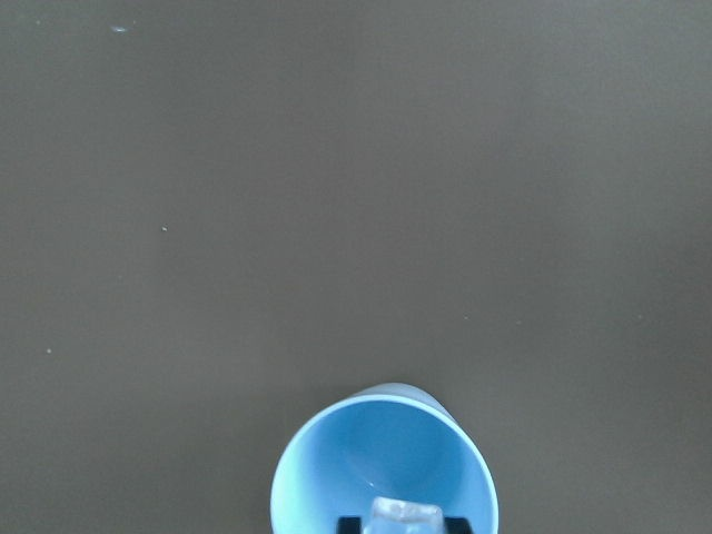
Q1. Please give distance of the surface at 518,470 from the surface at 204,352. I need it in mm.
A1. about 168 mm

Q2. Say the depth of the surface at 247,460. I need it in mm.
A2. about 265 mm

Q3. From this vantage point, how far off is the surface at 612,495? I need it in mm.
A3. about 240 mm

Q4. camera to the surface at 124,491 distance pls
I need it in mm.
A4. about 273 mm

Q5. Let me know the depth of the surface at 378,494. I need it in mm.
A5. about 244 mm

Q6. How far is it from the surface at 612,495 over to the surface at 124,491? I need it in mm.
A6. about 246 mm

